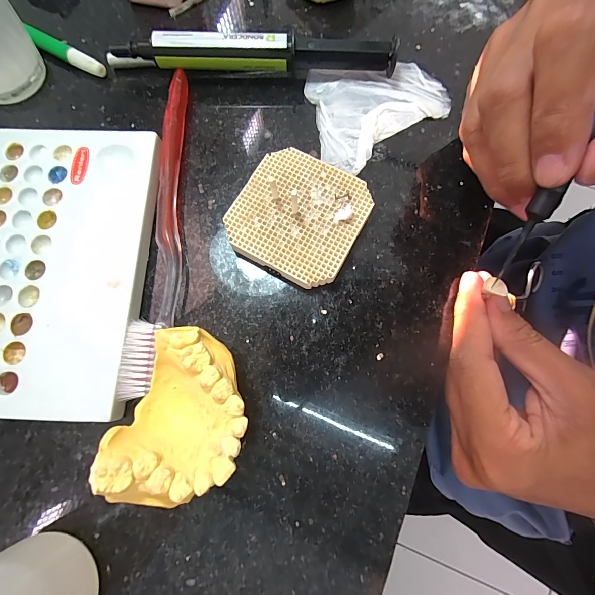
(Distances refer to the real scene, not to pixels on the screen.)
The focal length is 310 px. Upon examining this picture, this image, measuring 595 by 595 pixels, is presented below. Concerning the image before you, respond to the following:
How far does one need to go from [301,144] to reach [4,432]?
212mm

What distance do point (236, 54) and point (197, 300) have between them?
0.144m

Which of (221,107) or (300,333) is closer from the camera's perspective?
(300,333)

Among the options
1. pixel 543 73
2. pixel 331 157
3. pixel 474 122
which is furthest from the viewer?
pixel 331 157

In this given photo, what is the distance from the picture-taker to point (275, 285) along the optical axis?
166mm

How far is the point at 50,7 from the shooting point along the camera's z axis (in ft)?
1.215

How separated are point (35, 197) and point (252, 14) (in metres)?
0.181

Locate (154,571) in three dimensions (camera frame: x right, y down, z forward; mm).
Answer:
(-61, 117, 134)

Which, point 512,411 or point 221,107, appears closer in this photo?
point 512,411

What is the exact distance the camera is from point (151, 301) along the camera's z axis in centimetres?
16.4

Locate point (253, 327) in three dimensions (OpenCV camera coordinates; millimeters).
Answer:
(-22, 15, 161)

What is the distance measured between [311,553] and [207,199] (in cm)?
18.1

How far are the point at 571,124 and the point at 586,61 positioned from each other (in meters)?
0.016

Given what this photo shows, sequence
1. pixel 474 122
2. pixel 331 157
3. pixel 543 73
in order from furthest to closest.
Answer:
pixel 331 157 > pixel 474 122 > pixel 543 73

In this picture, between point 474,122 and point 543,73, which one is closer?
point 543,73

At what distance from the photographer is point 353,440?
0.482 feet

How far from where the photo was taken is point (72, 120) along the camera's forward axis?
0.193 meters

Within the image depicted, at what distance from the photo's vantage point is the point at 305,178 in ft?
0.556

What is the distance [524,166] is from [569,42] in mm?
37

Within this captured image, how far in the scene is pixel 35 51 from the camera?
191mm

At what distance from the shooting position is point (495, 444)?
0.419 ft

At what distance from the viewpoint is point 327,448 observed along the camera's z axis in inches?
5.76

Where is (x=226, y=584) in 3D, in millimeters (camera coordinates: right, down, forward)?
(-30, 121, 133)
